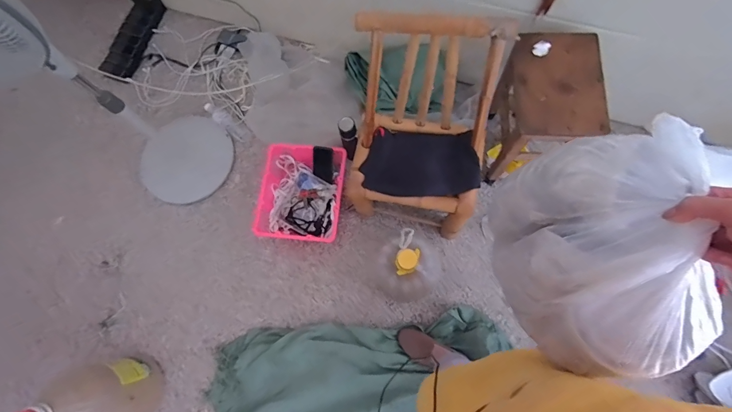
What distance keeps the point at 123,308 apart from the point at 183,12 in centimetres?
138.3

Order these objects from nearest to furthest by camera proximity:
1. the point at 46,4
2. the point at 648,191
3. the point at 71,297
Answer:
the point at 648,191 < the point at 71,297 < the point at 46,4

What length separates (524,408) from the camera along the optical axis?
0.441 meters

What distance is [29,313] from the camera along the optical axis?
1318mm

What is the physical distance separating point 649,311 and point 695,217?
0.453ft

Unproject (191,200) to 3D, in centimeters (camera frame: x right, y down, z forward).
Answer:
(-71.1, -2.3, 143.6)

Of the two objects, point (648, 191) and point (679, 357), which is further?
point (679, 357)

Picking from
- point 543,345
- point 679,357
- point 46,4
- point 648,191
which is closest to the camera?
point 648,191

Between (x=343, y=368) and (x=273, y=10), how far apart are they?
1.493 metres

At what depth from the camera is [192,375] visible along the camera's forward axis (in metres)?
1.280

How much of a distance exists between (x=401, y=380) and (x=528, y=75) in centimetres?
104.9

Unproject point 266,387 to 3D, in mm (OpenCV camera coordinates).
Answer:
(-344, 625, 1216)

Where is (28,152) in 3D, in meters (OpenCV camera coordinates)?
(-1.533, -0.244, 1.604)

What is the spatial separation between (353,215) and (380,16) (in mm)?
769

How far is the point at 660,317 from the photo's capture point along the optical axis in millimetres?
418

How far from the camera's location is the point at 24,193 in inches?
60.40

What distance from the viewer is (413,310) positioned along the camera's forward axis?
4.227 feet

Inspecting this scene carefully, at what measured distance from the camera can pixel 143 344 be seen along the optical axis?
1290 mm

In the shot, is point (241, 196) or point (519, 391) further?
point (241, 196)

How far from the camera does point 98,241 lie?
4.697 ft

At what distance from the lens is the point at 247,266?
1.367 meters

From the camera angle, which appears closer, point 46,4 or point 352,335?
point 352,335

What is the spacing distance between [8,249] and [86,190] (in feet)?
1.140
